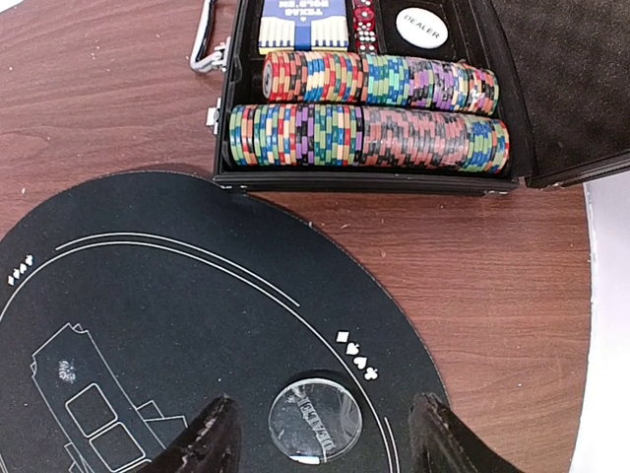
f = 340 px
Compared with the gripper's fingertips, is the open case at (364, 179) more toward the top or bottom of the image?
top
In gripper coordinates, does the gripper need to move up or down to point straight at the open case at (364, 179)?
up
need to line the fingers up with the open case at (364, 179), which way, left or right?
right
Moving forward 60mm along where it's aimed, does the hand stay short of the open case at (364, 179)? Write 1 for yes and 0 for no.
1
